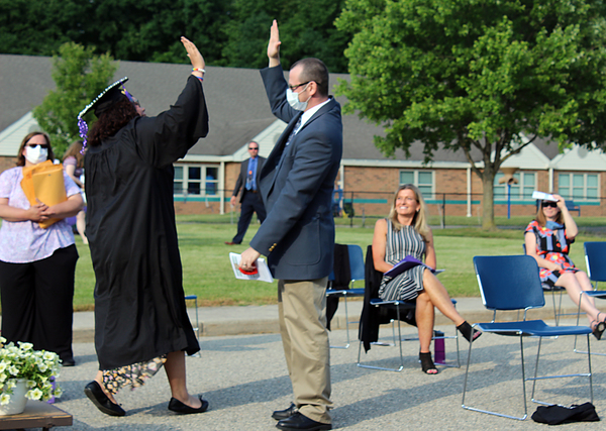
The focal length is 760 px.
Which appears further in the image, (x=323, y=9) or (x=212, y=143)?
(x=323, y=9)

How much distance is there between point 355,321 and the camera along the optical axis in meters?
9.05

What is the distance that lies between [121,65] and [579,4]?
28365mm

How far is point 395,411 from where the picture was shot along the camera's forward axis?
5.06 metres

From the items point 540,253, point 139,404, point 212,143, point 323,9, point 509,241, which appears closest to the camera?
point 139,404

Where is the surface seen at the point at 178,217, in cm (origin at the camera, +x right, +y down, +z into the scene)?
(-529, 9, 3225)

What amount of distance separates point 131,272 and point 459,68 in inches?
931

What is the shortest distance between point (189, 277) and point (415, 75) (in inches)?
645

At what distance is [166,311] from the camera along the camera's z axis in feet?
14.9

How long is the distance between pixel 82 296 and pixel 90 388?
545 centimetres

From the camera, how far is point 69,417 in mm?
3809

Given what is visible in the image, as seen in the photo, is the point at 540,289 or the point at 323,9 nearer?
the point at 540,289

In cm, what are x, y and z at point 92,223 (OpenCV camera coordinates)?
(-128, 5, 463)

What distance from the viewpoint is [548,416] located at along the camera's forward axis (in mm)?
4766

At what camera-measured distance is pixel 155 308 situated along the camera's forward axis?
4.52 m

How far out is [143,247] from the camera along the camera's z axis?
451 centimetres

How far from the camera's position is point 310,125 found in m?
4.44

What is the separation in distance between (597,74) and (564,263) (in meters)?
18.5

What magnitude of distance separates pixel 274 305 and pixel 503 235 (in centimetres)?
1487

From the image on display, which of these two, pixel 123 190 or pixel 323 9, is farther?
pixel 323 9

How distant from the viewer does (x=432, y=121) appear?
26.2 m

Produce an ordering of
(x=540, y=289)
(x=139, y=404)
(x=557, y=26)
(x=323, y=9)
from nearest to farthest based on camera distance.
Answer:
(x=139, y=404) → (x=540, y=289) → (x=557, y=26) → (x=323, y=9)

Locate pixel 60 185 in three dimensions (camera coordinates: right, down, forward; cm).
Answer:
(-189, -24, 591)
